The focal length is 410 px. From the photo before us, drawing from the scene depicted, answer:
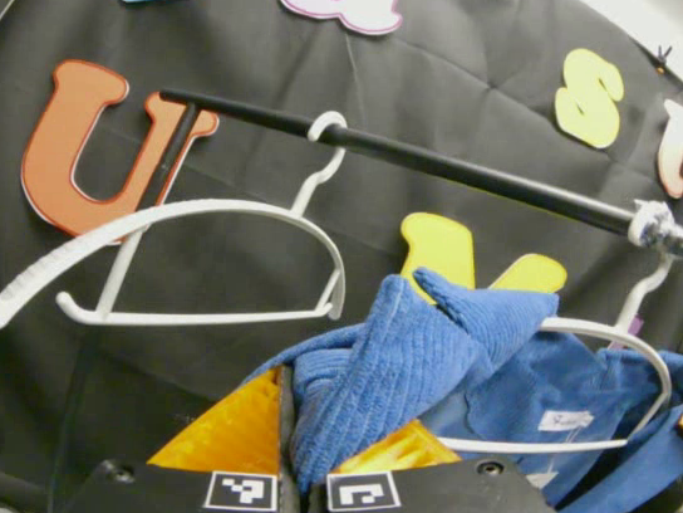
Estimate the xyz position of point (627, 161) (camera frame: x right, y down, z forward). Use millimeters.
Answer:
(543, -167, 597)

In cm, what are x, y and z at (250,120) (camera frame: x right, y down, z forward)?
(-7.5, -12.7, 30.8)

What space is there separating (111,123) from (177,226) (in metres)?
0.230

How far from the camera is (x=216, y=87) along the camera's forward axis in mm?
558

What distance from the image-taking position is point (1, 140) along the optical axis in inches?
18.99

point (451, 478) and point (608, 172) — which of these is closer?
point (451, 478)

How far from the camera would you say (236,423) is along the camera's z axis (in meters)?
0.108

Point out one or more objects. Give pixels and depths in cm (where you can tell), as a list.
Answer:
- black rail (457, 170): 23.6 cm
- blue ribbed garment (432, 346): 12.2 cm
- empty white hanger (168, 258)

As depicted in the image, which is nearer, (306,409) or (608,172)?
(306,409)

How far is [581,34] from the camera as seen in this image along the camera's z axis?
605mm

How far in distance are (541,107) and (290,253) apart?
0.522 meters

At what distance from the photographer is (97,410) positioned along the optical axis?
0.556 m

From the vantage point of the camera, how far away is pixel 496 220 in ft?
1.973

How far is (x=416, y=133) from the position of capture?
59.4cm

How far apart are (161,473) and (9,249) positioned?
2.232ft

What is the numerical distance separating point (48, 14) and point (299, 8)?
484 millimetres

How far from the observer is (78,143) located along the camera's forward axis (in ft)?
1.708

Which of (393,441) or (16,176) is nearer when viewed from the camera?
(393,441)
